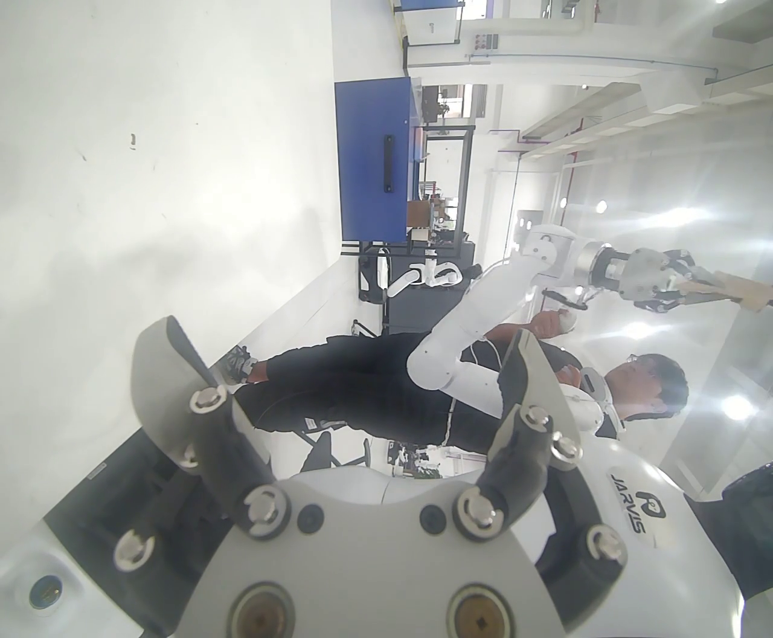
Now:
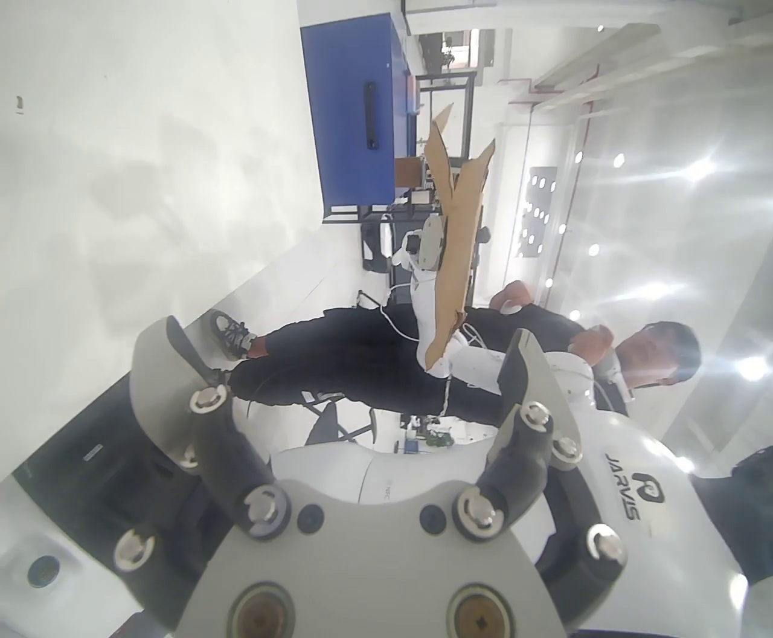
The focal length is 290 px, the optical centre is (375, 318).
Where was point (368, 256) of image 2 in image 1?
[364, 287]
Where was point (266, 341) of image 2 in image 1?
[267, 366]
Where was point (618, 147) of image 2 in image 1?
[601, 194]
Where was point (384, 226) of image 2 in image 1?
[381, 259]
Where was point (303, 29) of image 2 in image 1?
[337, 84]
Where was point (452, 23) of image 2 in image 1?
[448, 78]
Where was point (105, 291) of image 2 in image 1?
[182, 311]
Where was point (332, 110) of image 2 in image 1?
[353, 156]
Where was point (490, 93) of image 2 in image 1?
[481, 141]
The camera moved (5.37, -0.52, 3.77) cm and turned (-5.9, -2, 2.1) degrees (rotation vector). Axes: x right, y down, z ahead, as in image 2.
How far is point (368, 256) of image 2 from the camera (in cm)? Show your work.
In image 1: (364, 287)
Lens distortion: small
Without the rotation = (364, 287) rotated by (5.9, 2, -2.1) degrees = (372, 257)
Parallax in x = 372 − 368 = 4 px, too small to triangulate
Estimated depth ≈ 362.1 cm
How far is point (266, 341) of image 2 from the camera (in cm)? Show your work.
In image 1: (267, 366)
Lens distortion: small
Without the rotation = (267, 366) rotated by (5.9, 2, -2.1) degrees = (281, 339)
Parallax in x = 281 − 266 = 15 px
Pixels from centre = 281 − 375 = -94 px
Depth = (focal length × move right − pixels from centre × move ahead) / parallax = (290 × 5.37 − (-94) × 3.77) / 15 = (1557.3 − (-354.38)) / 15 = 1911.68 / 15 = 127.4 cm
